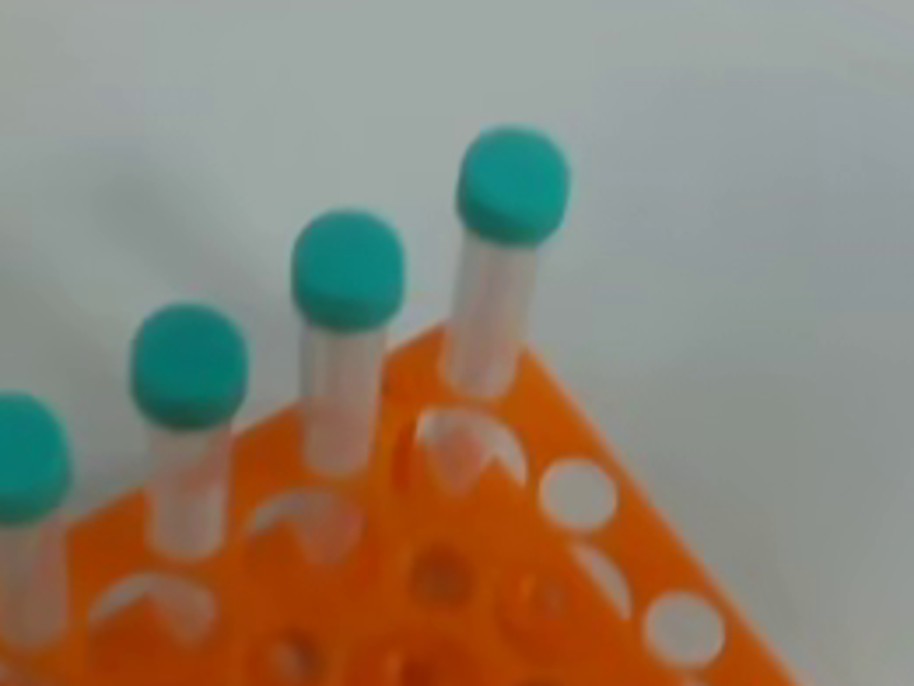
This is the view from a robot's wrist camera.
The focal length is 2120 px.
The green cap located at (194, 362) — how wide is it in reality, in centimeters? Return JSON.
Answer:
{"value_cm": 2.0}
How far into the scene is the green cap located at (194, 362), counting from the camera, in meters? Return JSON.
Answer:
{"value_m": 0.367}
